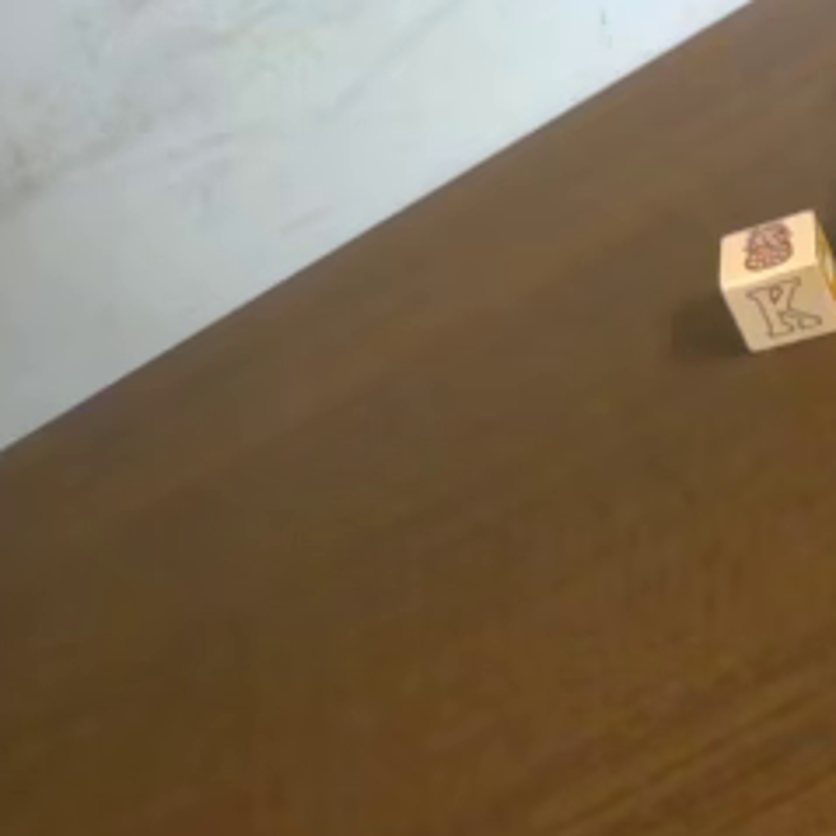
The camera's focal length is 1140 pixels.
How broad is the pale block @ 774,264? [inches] 1.3 inches
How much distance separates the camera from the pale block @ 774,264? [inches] 14.0 inches
